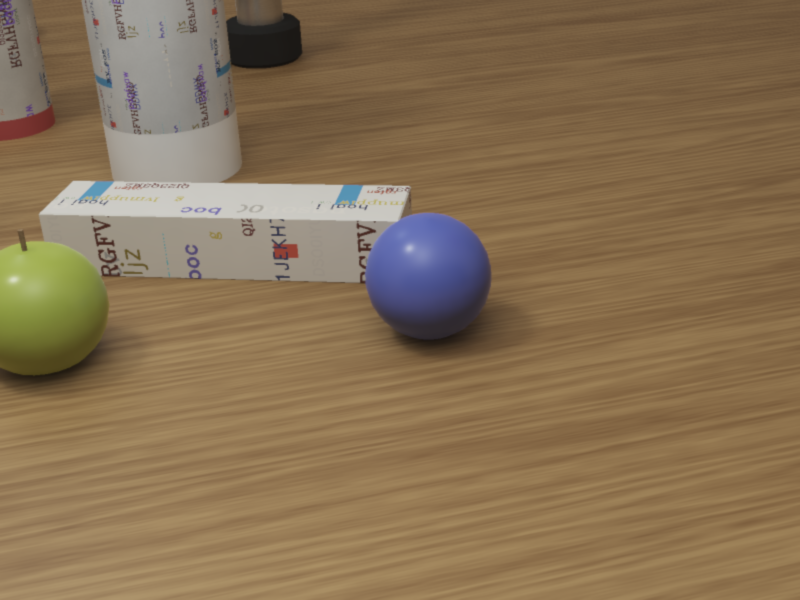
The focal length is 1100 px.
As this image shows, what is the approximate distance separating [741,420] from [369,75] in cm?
55.2

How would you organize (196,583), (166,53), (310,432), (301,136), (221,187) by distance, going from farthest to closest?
(301,136) → (166,53) → (221,187) → (310,432) → (196,583)

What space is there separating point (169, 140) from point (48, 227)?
0.126m

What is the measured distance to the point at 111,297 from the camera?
58.7cm

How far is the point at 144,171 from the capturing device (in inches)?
27.93

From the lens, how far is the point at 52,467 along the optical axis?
0.453 meters

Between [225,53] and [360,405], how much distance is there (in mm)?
318

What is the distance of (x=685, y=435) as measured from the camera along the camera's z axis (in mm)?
456

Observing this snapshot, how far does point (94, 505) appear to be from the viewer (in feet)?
1.411

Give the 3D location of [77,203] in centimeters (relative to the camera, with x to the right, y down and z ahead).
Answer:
(-17.8, -5.3, 60.5)

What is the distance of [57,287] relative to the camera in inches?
19.26

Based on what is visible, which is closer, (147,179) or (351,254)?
(351,254)

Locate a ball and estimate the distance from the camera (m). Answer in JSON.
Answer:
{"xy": [428, 276], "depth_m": 0.497}

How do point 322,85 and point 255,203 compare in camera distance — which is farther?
point 322,85

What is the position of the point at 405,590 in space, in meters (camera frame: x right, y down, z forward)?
(0.002, 0.101, 0.382)

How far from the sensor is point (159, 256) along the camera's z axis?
0.598m

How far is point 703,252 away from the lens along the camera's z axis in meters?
0.606

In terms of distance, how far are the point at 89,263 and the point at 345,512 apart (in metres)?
0.185
